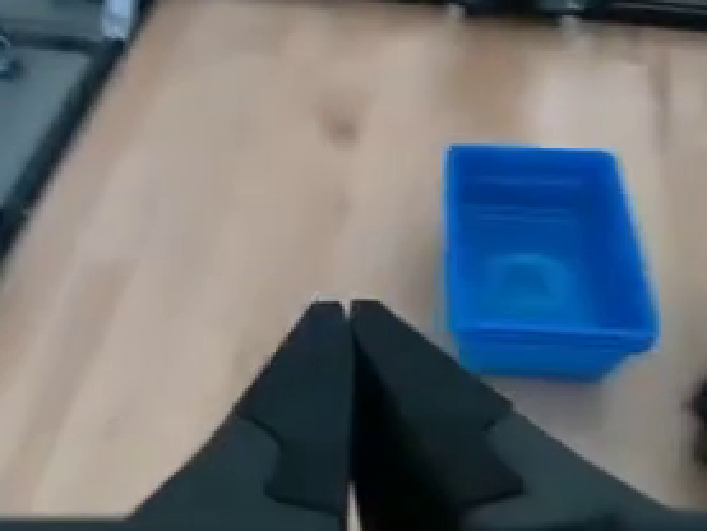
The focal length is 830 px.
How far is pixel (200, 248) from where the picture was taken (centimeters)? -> 61.0cm.
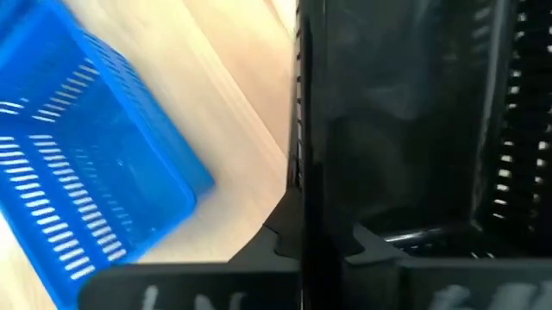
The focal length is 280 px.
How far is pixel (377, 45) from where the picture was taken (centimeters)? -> 16.4cm.
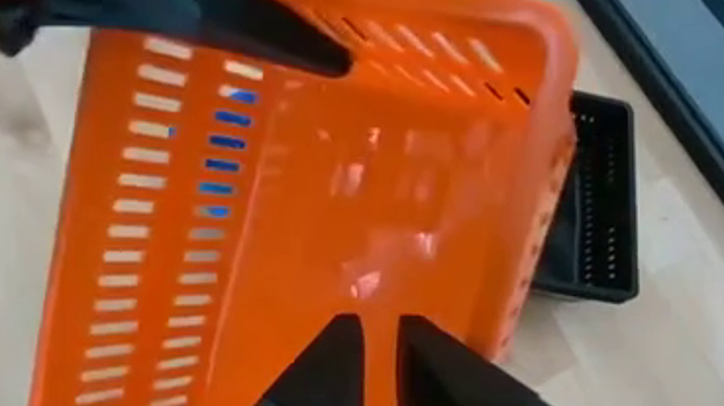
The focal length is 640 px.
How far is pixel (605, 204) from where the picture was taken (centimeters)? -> 47.7cm.
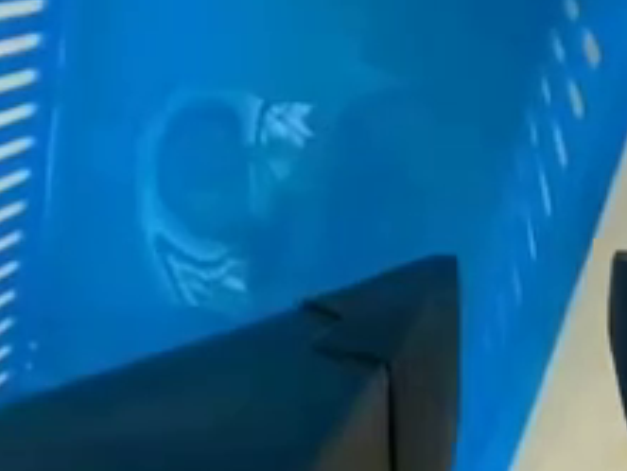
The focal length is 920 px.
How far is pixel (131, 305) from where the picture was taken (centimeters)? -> 21.9cm.
